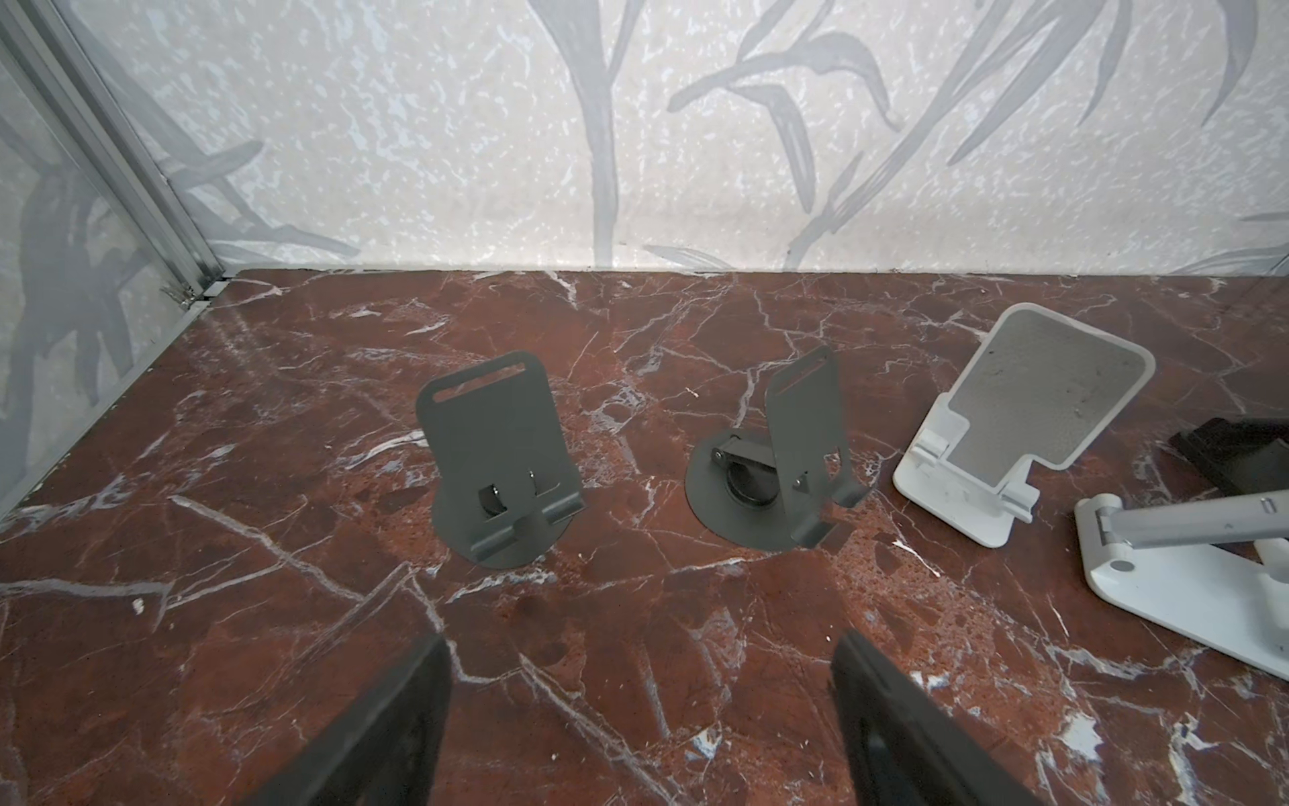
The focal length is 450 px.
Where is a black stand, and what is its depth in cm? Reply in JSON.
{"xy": [507, 502], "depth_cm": 22.0}
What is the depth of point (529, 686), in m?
0.207
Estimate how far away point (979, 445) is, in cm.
26.4
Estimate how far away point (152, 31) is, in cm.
32.5
